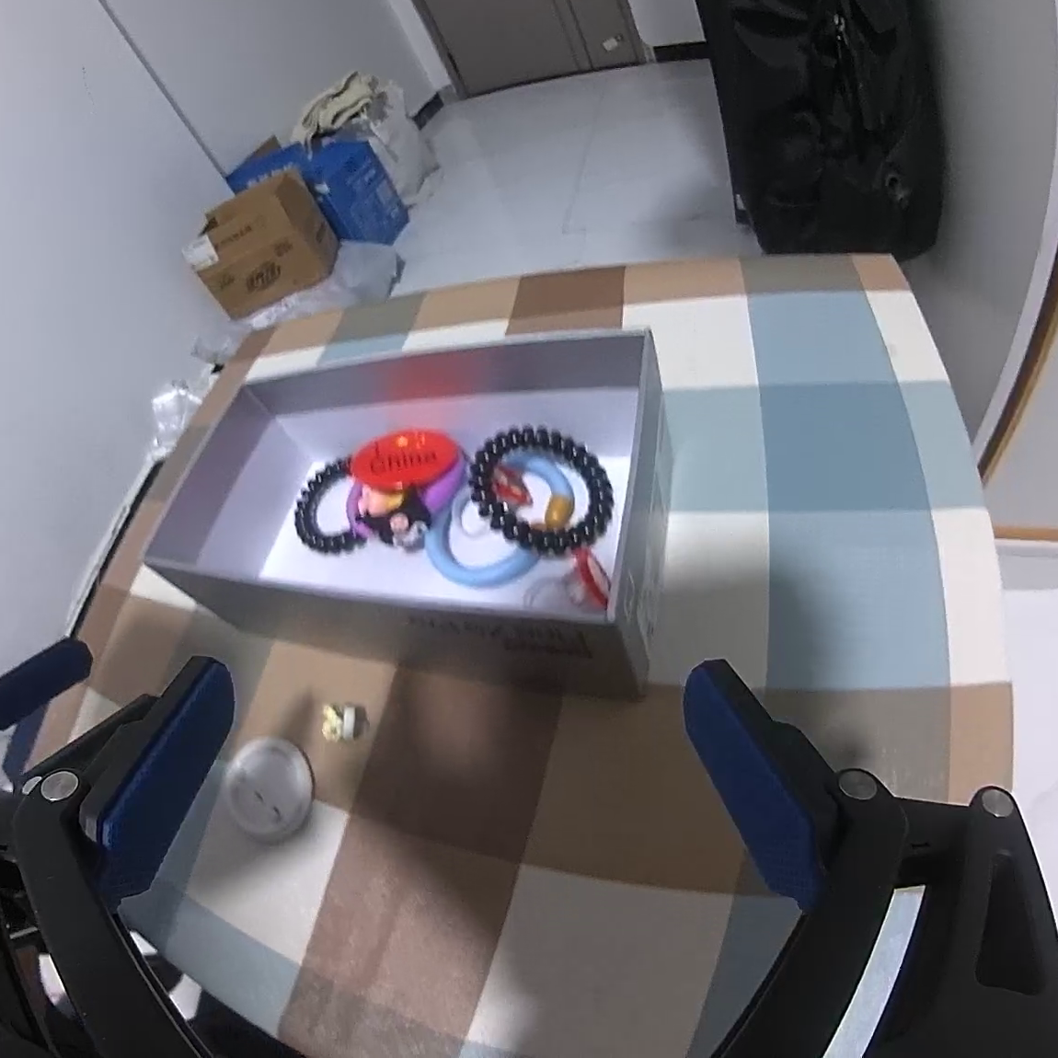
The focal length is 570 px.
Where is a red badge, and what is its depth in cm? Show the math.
Location: (397, 462)
Edge pixels: (350, 467), (458, 452)
Size in pixels = sqrt((458 - 350)**2 + (467 - 452)**2) = 109 px
Real size ~ 4.2 cm
Depth = focal length * real size / size in pixels = 570 * 4.2 / 109 = 22.0 cm
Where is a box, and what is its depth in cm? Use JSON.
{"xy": [264, 246], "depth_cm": 101.3}
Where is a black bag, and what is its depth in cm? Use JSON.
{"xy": [796, 109], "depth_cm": 27.4}
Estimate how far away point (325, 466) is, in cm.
26.7
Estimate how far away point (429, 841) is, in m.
0.16
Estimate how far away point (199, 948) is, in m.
0.15
